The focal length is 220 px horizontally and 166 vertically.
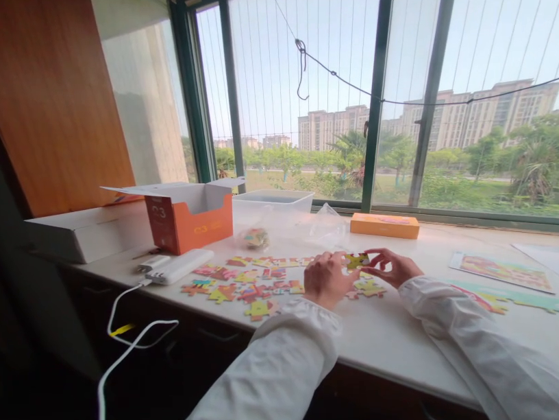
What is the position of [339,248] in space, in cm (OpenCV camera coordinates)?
(18.4, 15.3, 65.5)

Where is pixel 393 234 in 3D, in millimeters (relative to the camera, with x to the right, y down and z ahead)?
(390, 109, 706)

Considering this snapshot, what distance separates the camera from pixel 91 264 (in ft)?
2.144

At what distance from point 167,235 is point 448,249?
825 millimetres

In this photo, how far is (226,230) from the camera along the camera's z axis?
770 mm

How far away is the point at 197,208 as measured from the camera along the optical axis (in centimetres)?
80.4

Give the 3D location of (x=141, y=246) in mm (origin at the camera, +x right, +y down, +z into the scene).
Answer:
(-416, 144, 726)

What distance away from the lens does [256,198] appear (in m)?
1.153

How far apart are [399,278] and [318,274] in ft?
0.501

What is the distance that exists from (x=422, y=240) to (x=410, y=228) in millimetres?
68

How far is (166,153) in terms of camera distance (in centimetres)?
205.2

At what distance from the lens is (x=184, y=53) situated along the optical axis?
39.97 inches

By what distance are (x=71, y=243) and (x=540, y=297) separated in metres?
1.085

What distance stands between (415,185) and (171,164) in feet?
6.301

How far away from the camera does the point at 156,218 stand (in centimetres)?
65.3

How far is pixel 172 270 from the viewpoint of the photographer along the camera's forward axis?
56.7 centimetres

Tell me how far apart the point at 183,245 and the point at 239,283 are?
0.253 meters

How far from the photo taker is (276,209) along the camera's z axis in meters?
0.742
